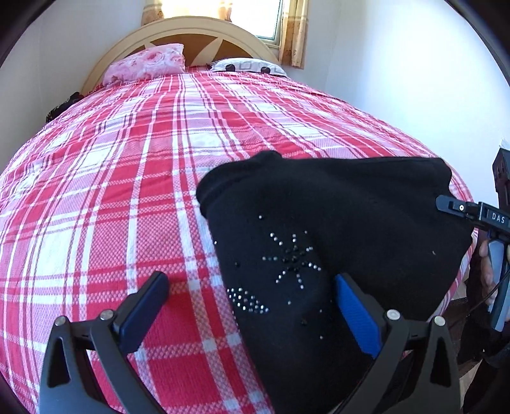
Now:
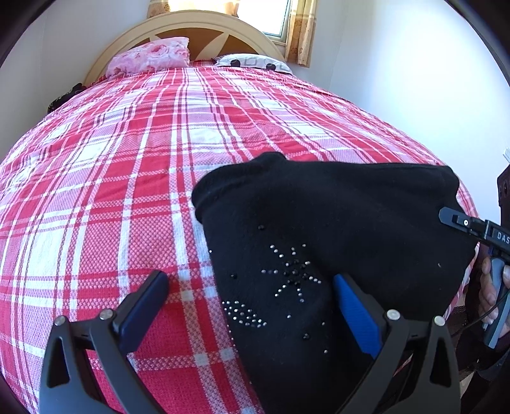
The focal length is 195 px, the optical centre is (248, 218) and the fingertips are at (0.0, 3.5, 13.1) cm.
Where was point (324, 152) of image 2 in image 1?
[319, 151]
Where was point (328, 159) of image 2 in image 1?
[322, 156]
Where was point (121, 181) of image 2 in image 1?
[126, 184]
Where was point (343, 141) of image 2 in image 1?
[337, 140]
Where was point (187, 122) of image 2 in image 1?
[187, 127]
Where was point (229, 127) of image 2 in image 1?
[228, 131]
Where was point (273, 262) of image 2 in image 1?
[273, 250]
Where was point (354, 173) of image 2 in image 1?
[348, 167]
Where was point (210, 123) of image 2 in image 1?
[208, 127]
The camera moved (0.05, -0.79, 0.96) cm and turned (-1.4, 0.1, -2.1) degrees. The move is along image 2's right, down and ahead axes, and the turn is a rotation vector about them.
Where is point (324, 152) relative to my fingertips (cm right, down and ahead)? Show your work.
Same point in image 1: (319, 151)
Lens distortion: small
Corrected for the turn = (319, 151) rotated by (1.4, -0.1, 2.1) degrees = (322, 148)
Parallax in y = 148 - 152 = -4 px, too small to triangulate
Estimated depth ~ 22.2 cm
Right of the camera ~ 9.5 cm
Down from the camera ~ -8.3 cm
Offset = (right, down, depth) - fingertips = (9.5, -8.3, 22.2) - (0.0, 3.5, 13.1) = (9.5, -11.8, 9.1) cm
Is that point where the fingertips would close? no
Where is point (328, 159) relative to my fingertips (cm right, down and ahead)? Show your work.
Same point in image 1: (322, 156)
Lens distortion: small
Corrected for the turn = (322, 156) rotated by (1.4, -0.1, 2.1) degrees = (325, 154)
Parallax in y = 154 - 159 = -5 px, too small to triangulate
Estimated depth ~ 21.4 cm
Right of the camera ~ 9.6 cm
Down from the camera ~ -7.1 cm
Offset = (right, down, depth) - fingertips = (9.6, -7.1, 21.4) - (0.0, 3.5, 13.1) = (9.6, -10.6, 8.3) cm
Is that point where the fingertips would close? no
